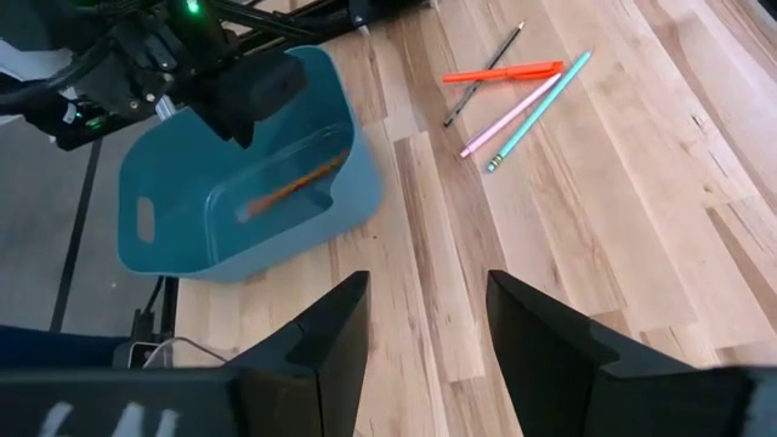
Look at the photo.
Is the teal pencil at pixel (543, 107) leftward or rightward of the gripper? Right.
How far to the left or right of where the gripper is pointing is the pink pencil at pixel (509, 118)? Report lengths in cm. Right: 11.8 cm.
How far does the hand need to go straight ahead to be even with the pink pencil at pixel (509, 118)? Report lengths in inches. 14.2 in.
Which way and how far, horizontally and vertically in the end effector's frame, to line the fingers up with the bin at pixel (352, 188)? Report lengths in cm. Left: 5.2 cm / down: 5.1 cm.
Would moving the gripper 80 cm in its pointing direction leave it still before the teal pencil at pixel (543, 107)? No.
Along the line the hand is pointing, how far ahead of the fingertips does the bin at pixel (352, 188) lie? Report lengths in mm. 269 mm.
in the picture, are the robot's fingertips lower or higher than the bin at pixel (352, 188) Lower.
